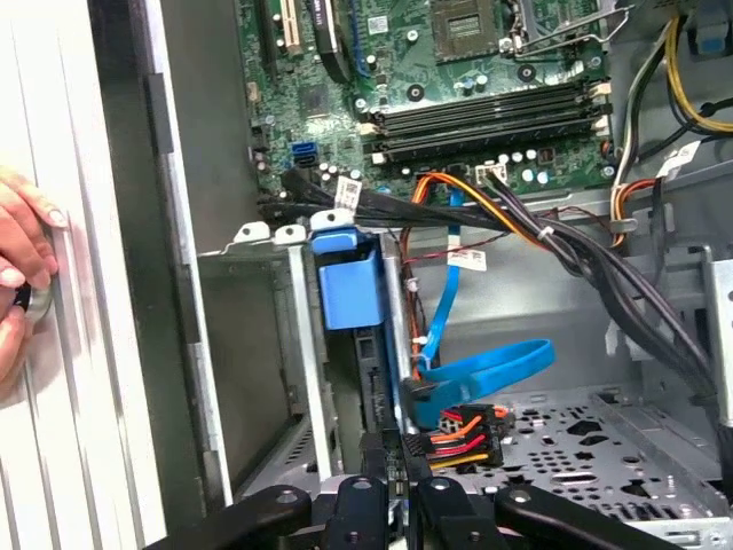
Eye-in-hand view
(1) Give the depth of the spot at pixel <178, 195> relative to the camera. Report lengths in cm. Number only.
Solution: 18.1
(2) Give me the range from the camera to the spot at pixel <284, 179>. Report lengths in cm. Number only.
Solution: 28.5
(3) What depth would a depth sensor at the camera report for the spot at pixel <679, 182>? Report lengths in cm. Number only.
Solution: 22.4
(4) Say how far the spot at pixel <284, 179> is from the spot at pixel <585, 525>. Report lengths in cm. Number only.
Solution: 24.2
(5) I need to know: is the spot at pixel <585, 525> nearer the camera than the spot at pixel <723, 434> is? Yes or no?
Solution: yes
